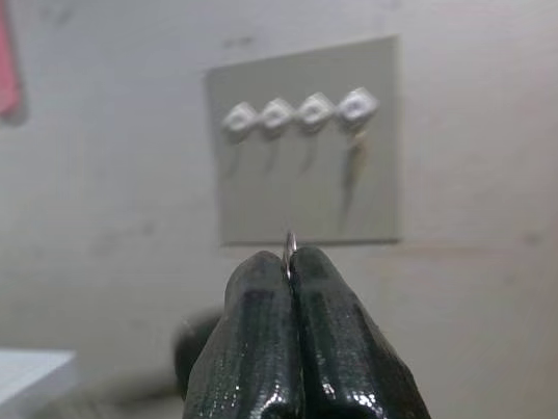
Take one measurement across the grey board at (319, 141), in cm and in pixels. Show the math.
Actual span ≈ 29.3 cm
Endpoints: (213, 145), (398, 139)
Span in pixels = √((398 - 213)² + (145 - 139)²) = 185 px
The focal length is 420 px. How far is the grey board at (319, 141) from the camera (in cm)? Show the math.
Distance = focal length · actual span / span in pixels = 420 · 29.3 / 185 = 66.5 cm
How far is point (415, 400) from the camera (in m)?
0.060
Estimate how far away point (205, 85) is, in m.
0.703
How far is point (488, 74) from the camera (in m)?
0.574
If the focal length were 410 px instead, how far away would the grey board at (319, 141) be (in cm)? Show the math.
Distance = focal length · actual span / span in pixels = 410 · 29.3 / 185 = 64.9 cm
